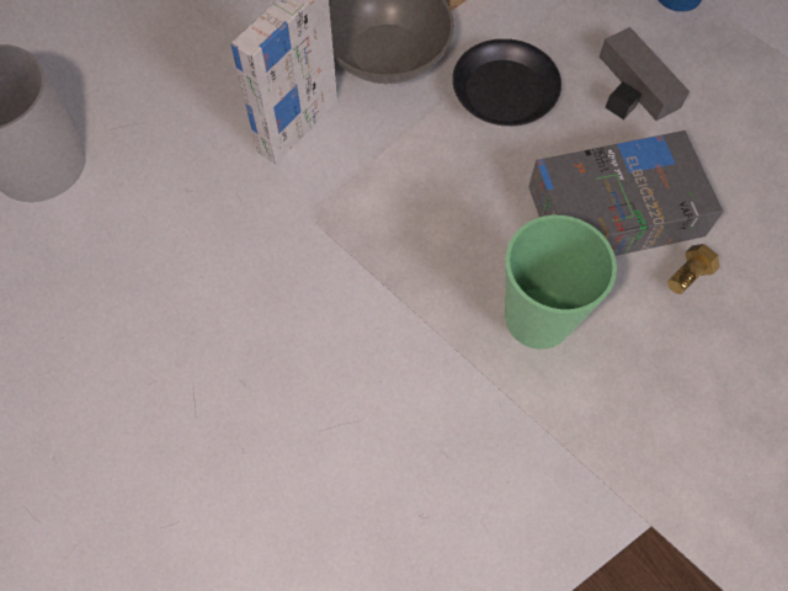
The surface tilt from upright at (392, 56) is 90°.
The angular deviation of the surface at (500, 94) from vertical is 90°.
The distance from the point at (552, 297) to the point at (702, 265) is 0.12 m.
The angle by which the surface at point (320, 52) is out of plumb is 0°.
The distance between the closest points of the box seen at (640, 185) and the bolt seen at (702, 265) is 0.01 m.
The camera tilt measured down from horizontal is 65°.
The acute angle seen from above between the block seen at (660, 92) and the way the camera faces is 31°.
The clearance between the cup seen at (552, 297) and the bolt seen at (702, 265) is 0.08 m.
